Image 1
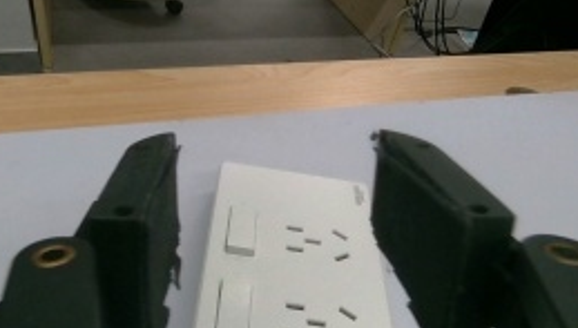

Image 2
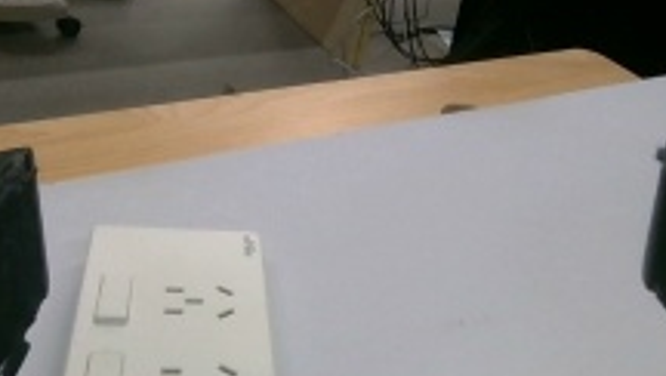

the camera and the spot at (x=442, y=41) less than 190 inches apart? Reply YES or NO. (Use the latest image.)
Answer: YES.
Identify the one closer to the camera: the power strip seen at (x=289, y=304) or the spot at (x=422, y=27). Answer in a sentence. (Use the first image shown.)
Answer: The power strip seen at (x=289, y=304) is the nearer one.
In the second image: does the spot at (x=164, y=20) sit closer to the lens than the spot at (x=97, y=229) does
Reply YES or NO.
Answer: NO.
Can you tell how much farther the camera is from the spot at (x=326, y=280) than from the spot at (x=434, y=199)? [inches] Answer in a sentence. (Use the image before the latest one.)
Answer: That's about 5.7 inches.
